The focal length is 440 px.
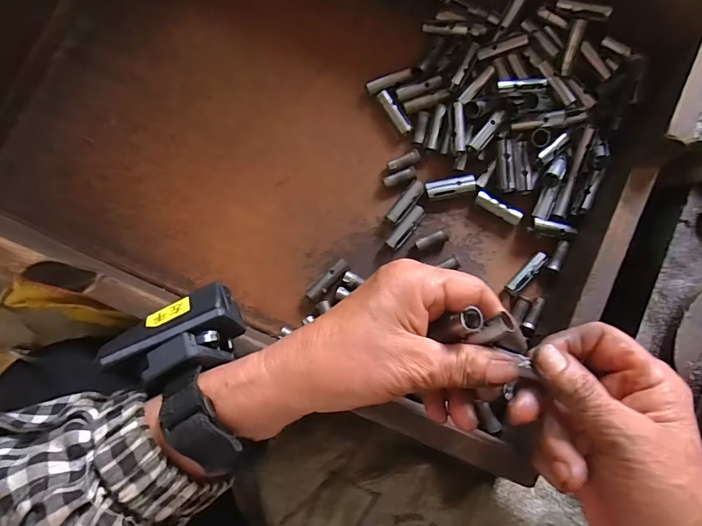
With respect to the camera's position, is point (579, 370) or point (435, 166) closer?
point (579, 370)

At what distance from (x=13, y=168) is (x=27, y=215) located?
0.040m

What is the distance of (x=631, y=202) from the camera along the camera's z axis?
277 mm

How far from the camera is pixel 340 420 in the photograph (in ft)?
1.080

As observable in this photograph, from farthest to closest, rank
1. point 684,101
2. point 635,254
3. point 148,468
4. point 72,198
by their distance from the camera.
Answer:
point 72,198 → point 635,254 → point 684,101 → point 148,468

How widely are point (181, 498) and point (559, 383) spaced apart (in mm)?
197

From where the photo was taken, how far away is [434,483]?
307 mm

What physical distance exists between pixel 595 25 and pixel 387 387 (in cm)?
29.4

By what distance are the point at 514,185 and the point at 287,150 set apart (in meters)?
0.174

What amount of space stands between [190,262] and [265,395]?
167mm

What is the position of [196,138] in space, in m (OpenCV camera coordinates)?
(-0.118, -0.095, 0.353)

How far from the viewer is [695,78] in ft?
0.854

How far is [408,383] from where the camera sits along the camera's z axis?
0.207 metres

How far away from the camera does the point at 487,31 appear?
1.120 ft

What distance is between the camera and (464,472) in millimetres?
309

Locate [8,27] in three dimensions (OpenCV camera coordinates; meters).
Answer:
(-0.231, -0.158, 0.323)

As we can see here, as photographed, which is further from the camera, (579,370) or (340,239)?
(340,239)

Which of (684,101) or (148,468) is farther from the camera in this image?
(684,101)

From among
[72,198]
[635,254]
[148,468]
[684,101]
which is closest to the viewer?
[148,468]

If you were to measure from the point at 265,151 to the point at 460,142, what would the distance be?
5.83 inches

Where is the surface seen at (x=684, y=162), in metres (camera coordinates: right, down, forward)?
(0.240, -0.072, 0.301)

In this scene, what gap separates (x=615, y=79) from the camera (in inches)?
12.77

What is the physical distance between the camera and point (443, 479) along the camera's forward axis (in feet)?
1.013
